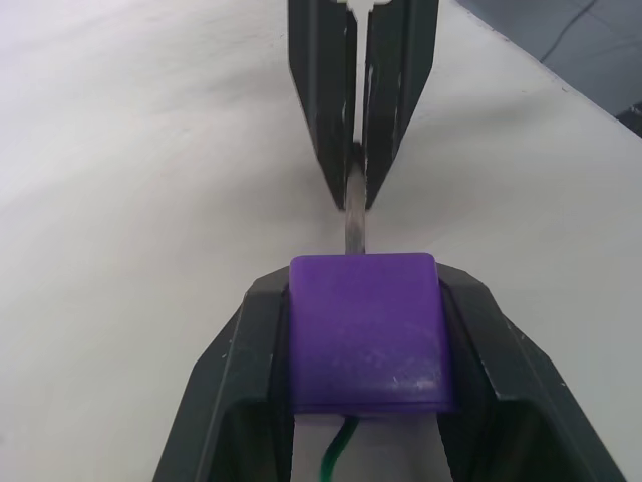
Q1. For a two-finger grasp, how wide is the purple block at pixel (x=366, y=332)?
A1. approximately 2.8 centimeters

